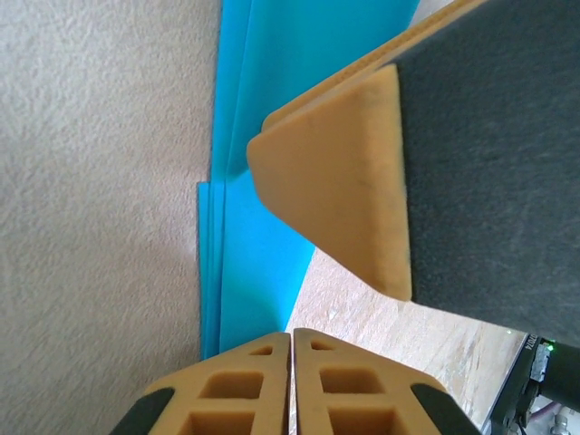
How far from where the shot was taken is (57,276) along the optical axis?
0.207 ft

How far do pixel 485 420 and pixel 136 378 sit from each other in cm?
33.1

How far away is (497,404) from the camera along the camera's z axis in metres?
0.32

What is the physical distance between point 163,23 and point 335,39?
4.5cm

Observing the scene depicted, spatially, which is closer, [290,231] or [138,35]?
[138,35]

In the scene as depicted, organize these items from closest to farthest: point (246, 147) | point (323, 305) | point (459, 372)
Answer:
point (246, 147), point (323, 305), point (459, 372)

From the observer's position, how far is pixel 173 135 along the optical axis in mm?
73

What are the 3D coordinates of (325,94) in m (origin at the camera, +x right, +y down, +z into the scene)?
(0.007, -0.021, 0.060)

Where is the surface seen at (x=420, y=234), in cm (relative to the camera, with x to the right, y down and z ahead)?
(2.0, 0.3, 5.2)

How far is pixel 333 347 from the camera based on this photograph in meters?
0.08

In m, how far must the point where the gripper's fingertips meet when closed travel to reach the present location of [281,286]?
0.01

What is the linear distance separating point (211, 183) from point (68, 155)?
1.13 inches

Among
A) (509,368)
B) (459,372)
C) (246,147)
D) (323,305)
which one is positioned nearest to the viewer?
(246,147)

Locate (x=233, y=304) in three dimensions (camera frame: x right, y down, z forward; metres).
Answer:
(-0.013, 0.022, 0.088)

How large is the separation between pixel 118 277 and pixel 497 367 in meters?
0.33

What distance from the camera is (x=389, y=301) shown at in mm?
147

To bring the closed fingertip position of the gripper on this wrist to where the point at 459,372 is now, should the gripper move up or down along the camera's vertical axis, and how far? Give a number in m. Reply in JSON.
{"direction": "down", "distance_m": 0.067}

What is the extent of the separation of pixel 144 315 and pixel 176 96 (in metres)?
0.05

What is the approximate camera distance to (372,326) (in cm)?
14.2

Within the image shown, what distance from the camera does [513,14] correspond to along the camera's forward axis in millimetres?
39

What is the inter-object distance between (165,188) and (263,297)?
3.9 cm

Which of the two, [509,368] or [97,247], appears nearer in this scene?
[97,247]

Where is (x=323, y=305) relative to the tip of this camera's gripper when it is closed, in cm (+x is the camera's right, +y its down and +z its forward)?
(1.1, -0.4, 2.3)

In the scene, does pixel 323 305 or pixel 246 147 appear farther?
pixel 323 305

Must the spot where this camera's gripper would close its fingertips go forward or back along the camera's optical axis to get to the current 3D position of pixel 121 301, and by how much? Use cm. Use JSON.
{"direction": "back", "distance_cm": 2.2}

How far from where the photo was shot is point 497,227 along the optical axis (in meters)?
0.05

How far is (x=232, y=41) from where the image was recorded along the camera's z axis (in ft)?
0.25
